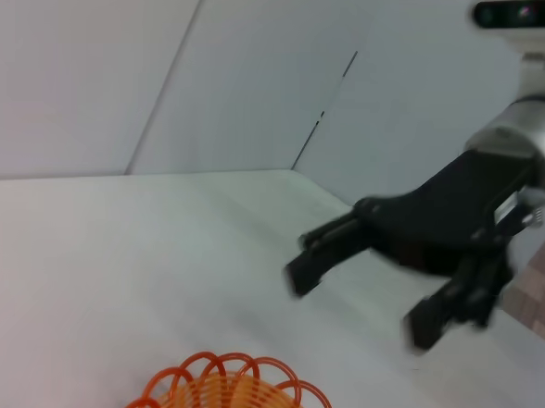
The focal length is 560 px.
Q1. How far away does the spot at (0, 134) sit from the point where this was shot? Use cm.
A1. The camera sees the spot at (0, 134) at a depth of 45.0 centimeters.

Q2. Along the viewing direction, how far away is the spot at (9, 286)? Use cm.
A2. Judging by eye, the spot at (9, 286) is 37.1 centimeters from the camera.

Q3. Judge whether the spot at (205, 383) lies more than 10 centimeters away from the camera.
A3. Yes

